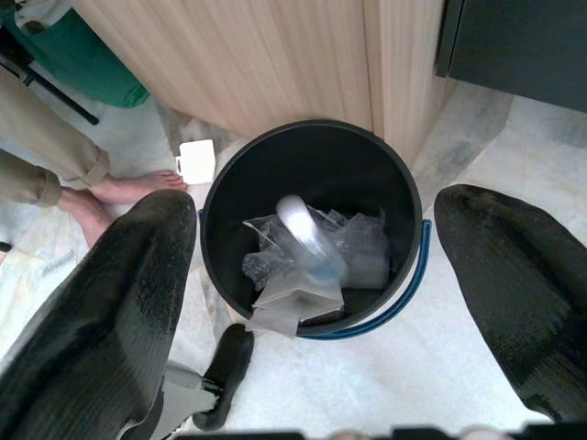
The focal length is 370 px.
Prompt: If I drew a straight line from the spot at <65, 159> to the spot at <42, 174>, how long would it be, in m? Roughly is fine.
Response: Approximately 0.16 m.

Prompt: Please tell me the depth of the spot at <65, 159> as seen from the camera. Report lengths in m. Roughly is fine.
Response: Close to 0.74 m.

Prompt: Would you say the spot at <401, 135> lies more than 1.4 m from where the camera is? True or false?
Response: false

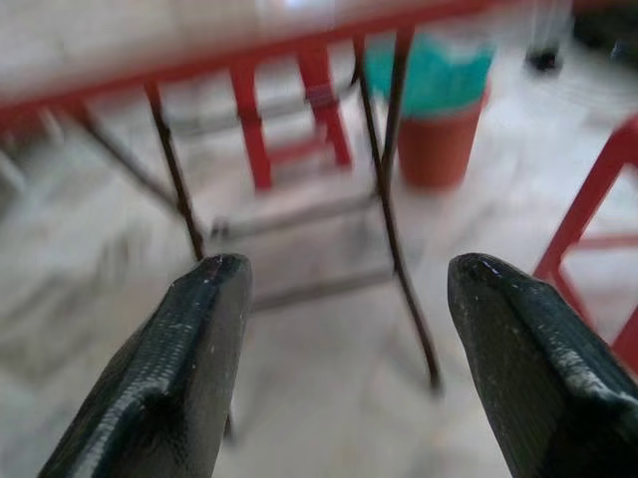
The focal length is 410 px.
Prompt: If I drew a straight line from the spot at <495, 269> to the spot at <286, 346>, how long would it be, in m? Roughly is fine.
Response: Approximately 0.89 m.

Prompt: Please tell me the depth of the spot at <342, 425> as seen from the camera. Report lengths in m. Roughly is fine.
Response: Close to 0.80 m.

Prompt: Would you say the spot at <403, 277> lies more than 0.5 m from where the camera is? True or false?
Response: true

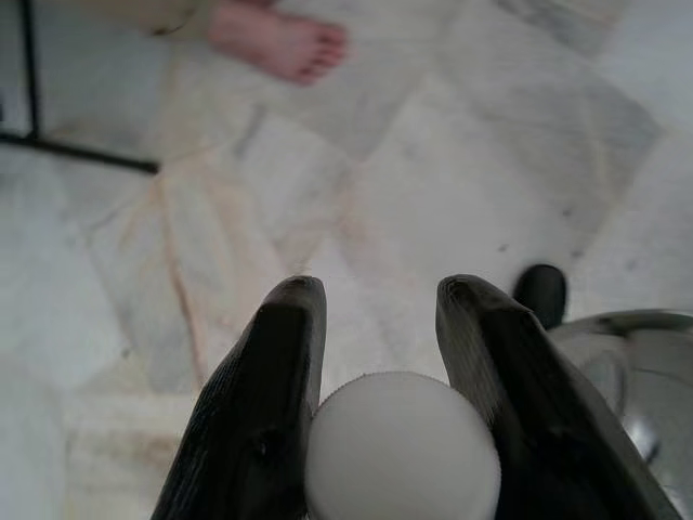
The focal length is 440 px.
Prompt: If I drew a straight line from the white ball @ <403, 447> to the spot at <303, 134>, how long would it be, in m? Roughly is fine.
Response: Approximately 0.69 m.

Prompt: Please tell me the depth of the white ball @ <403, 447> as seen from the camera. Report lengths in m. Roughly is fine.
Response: Close to 0.06 m.

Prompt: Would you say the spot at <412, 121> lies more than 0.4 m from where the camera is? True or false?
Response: true

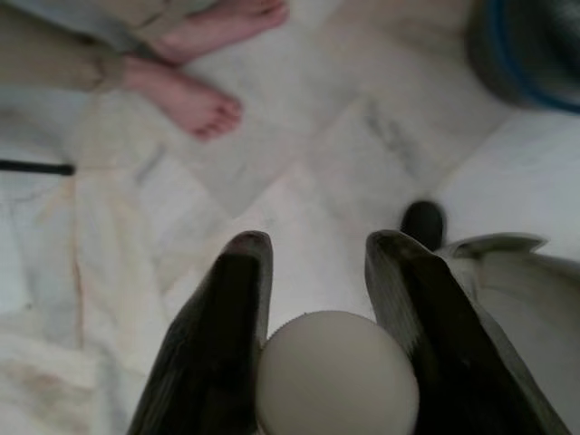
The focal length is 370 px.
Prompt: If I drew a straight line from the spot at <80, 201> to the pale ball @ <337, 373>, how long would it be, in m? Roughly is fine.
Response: Approximately 0.88 m.

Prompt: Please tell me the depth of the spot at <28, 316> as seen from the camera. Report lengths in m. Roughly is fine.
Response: Close to 0.85 m.

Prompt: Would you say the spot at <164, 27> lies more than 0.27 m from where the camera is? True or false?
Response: true

